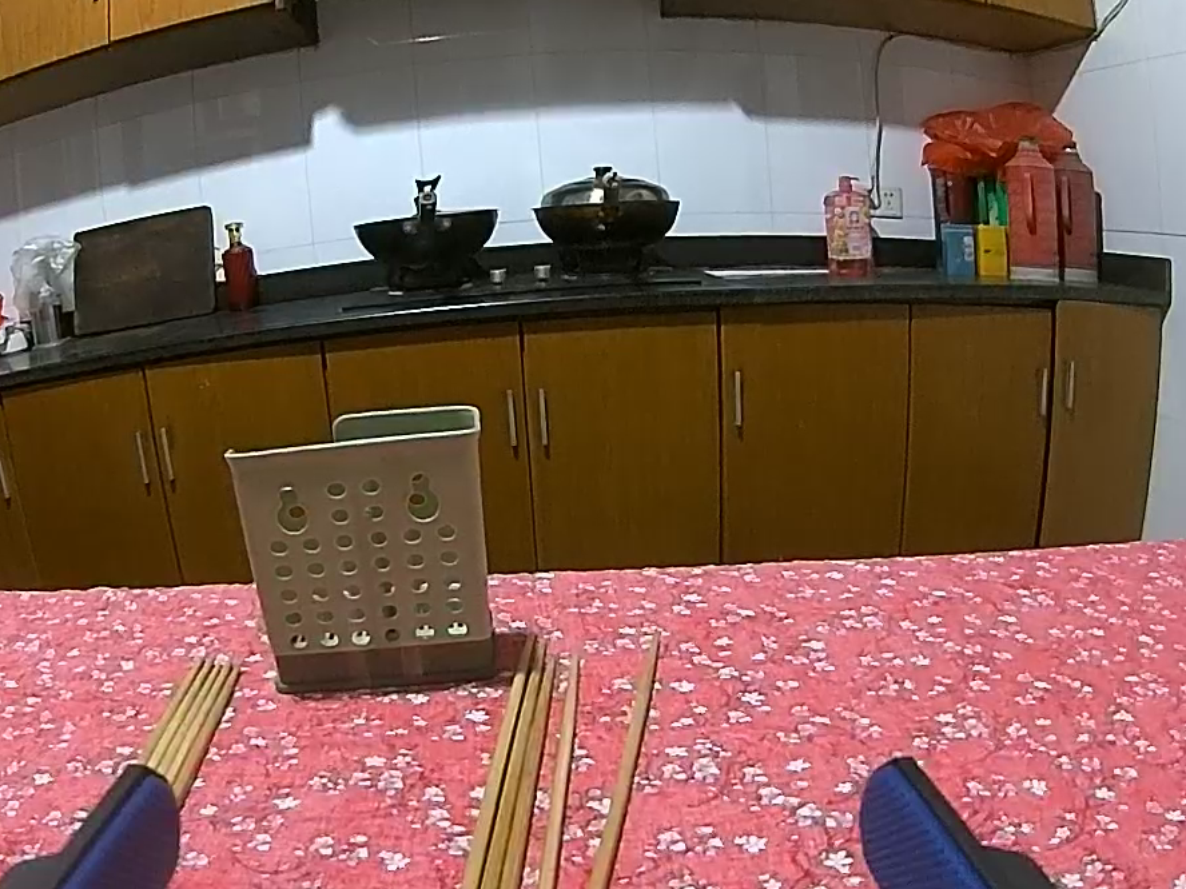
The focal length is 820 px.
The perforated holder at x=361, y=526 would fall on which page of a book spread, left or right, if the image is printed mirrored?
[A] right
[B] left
[A] right
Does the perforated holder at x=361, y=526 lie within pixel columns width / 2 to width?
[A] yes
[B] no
[B] no
